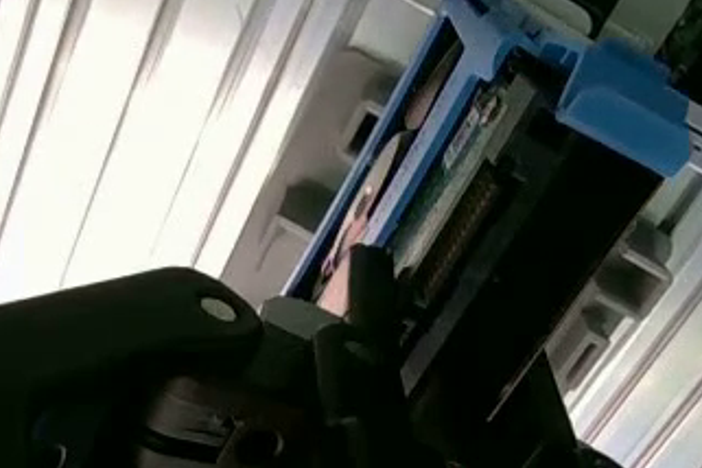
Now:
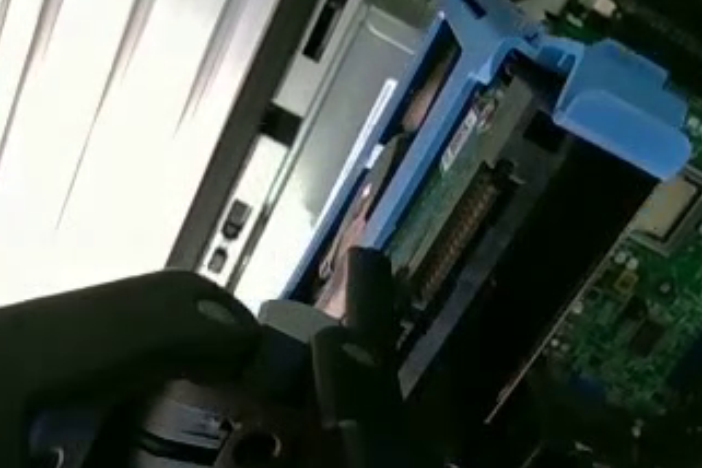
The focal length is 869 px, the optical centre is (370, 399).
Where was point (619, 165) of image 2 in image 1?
on the gripper
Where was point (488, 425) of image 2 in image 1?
moved
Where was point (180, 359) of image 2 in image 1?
on the gripper
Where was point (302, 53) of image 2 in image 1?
out of view
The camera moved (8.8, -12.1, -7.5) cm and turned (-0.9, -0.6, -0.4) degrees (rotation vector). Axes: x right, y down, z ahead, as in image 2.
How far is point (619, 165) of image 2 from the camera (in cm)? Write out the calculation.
Match in image 1: it moves with the camera, so can't triangulate
Estimated depth ~ 11.8 cm
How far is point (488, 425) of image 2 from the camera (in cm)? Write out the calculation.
Match in image 1: it moved, so can't triangulate
Estimated depth ~ 13.5 cm
